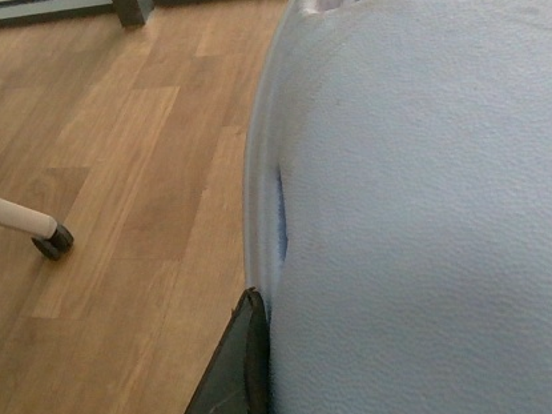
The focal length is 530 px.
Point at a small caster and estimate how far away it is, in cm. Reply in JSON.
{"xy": [53, 248], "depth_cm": 79.1}
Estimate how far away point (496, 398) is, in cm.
6.0
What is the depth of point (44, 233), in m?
0.770
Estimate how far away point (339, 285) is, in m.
0.071
